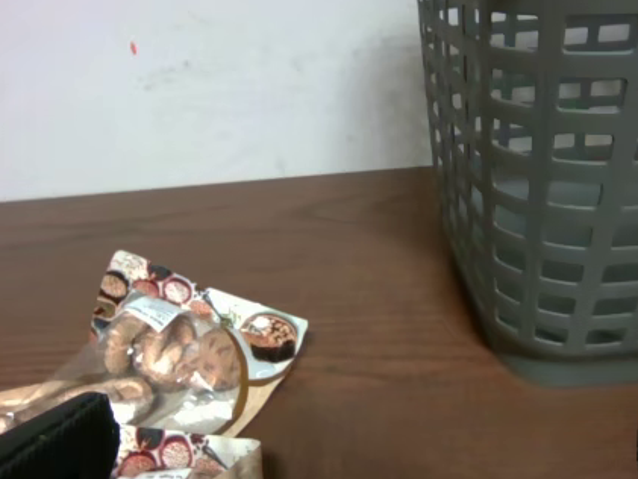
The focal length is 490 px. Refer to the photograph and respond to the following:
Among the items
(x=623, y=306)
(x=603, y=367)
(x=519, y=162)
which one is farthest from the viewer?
(x=603, y=367)

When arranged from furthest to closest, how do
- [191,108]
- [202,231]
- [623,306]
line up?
[191,108]
[202,231]
[623,306]

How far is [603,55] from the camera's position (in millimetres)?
173

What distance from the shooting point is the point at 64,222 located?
579 millimetres

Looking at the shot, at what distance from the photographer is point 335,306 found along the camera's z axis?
391 mm

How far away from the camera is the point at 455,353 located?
1.086 feet

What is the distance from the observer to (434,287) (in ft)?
1.31

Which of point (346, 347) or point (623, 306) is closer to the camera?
point (623, 306)

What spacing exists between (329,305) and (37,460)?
0.33 meters

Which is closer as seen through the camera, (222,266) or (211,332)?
(211,332)

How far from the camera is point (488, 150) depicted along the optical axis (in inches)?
9.28

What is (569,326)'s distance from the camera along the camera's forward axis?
0.849 ft

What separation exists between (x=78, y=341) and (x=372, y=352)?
22.8cm

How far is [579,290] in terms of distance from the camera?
0.24 m

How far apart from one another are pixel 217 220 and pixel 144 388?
10.55 inches

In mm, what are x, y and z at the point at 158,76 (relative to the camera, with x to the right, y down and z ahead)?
(-182, -185, 573)

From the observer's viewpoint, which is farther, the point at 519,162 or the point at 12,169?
the point at 12,169

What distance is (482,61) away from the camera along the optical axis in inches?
8.38

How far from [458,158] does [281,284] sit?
19.4cm

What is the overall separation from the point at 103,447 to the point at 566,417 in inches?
10.85

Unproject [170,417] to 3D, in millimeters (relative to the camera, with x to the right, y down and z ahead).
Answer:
(-87, 105, 294)

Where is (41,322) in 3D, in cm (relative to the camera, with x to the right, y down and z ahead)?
(-22.8, 6.8, 41.7)

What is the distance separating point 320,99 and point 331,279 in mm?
251
